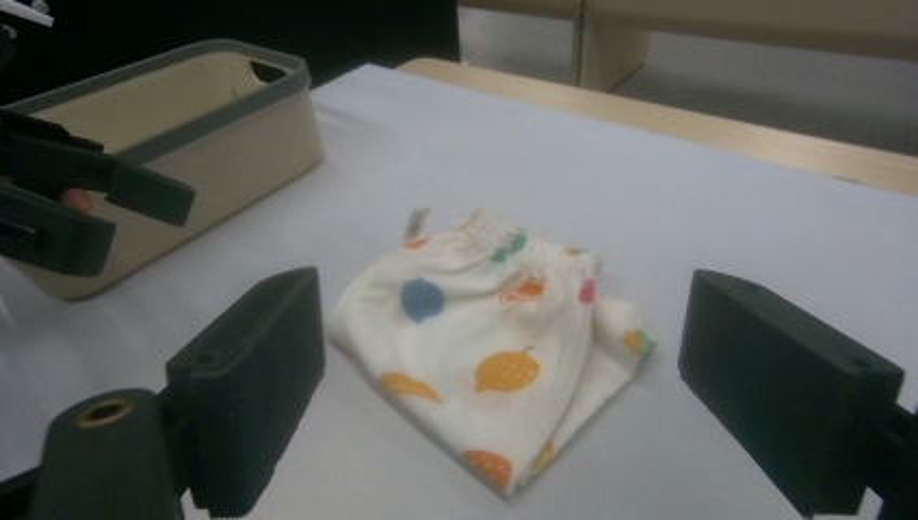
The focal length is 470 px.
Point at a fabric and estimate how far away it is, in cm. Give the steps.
Pixel: (473, 323)
Edge pixels: (410, 413), (572, 247)
Apparent size = sqrt((572 - 410)**2 + (413 - 247)**2) = 232 px
True size ~ 13.4 cm
Distance = focal length * true size / apparent size = 470 * 13.4 / 232 = 27.1 cm
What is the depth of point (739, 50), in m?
2.156
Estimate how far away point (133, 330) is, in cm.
31.5
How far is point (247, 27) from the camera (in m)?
1.032
